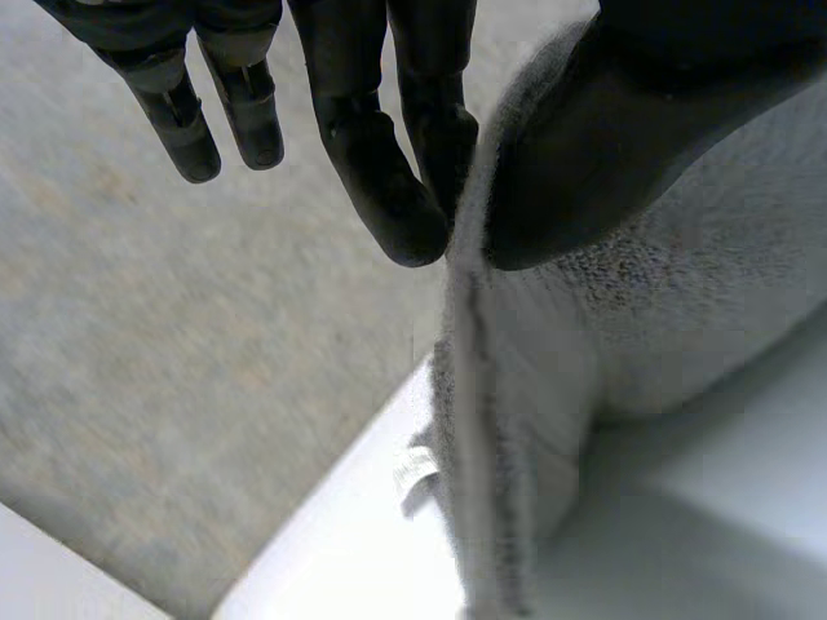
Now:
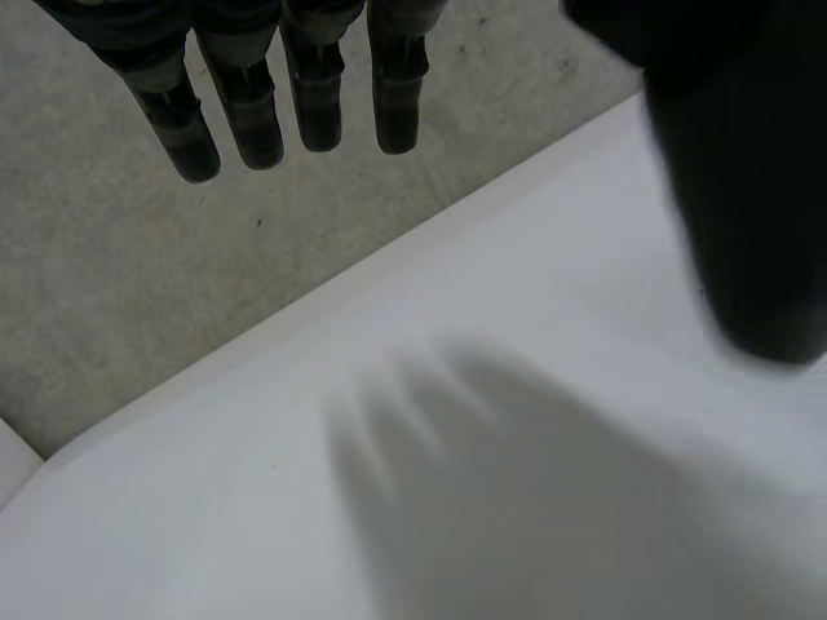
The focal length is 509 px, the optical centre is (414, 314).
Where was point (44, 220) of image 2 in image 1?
[151, 396]
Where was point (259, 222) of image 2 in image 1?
[338, 339]
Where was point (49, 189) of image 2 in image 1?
[150, 367]
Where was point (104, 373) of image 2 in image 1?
[233, 527]
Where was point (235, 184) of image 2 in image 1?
[308, 309]
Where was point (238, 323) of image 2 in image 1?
[344, 438]
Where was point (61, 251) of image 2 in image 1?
[171, 420]
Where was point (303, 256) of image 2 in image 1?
[385, 357]
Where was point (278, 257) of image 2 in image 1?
[364, 365]
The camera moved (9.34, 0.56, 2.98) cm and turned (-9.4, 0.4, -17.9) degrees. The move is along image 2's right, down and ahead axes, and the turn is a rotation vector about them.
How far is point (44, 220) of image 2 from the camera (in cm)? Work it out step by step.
Match in image 1: (151, 396)
Lens distortion: small
With the camera's turn undone = (151, 396) rotated by (9.4, -0.4, 17.9) degrees = (147, 228)
Disparity in x = 147 - 44 = 103 px
Pixels from centre = 147 - 414 = -267 px
Depth = (focal length × move right - pixels from centre × move ahead) / disparity = (509 × 9.34 - (-267) × 2.98) / 103 = (4754.06 - (-795.66)) / 103 = 5549.72 / 103 = 53.9 cm
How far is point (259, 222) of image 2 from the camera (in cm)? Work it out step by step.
Match in image 1: (338, 339)
Lens distortion: small
With the camera's turn undone = (338, 339) rotated by (9.4, -0.4, 17.9) degrees = (343, 231)
Disparity in x = 343 - 259 = 84 px
Pixels from centre = 343 - 414 = -71 px
Depth = (focal length × move right - pixels from centre × move ahead) / disparity = (509 × 9.34 - (-71) × 2.98) / 84 = (4754.06 - (-211.58)) / 84 = 4965.64 / 84 = 59.1 cm
